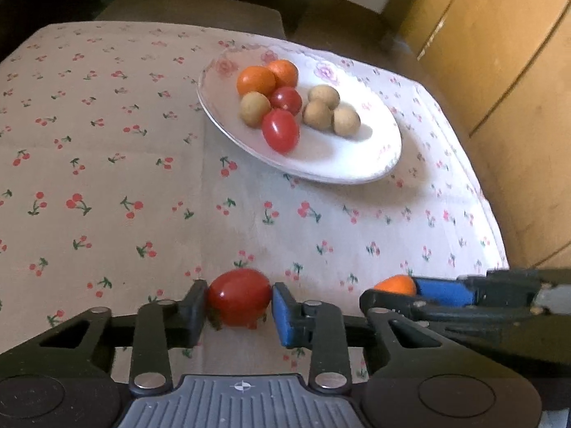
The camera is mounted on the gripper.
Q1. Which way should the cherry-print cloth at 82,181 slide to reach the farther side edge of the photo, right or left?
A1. Right

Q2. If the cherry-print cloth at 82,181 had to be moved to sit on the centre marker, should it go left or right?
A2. Right

